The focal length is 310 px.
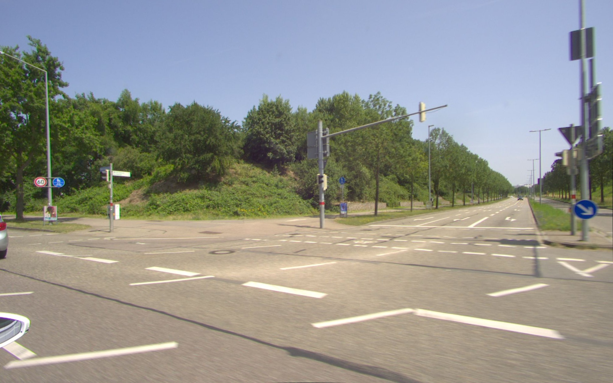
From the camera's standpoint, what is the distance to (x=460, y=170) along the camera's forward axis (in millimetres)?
42956

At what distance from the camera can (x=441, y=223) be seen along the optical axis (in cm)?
2060

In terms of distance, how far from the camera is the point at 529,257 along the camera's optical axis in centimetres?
818

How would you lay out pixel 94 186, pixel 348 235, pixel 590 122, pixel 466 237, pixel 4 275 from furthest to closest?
pixel 94 186
pixel 348 235
pixel 466 237
pixel 590 122
pixel 4 275

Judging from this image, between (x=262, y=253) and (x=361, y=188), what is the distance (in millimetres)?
40560

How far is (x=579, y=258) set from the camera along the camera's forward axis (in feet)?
25.4

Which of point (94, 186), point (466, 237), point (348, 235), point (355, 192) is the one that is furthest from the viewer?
point (355, 192)

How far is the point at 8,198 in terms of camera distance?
128 ft

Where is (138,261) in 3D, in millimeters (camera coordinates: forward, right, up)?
(8032, -4318, -1582)

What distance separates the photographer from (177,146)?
28.7 m

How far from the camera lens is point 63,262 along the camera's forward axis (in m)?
7.99

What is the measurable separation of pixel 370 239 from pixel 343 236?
160 centimetres

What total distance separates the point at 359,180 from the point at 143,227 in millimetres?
31647

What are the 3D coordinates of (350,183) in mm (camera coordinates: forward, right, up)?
(45887, 6310, 1979)

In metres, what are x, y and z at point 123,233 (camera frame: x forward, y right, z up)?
(15.69, -9.21, -1.76)

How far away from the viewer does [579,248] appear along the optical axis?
894 centimetres

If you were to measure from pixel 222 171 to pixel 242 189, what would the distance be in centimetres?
257

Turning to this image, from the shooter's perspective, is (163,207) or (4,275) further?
(163,207)

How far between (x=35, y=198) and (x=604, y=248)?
161 ft

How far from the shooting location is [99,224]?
19829 millimetres

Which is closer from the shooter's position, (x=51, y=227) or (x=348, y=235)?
(x=348, y=235)

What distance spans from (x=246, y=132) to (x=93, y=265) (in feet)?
122
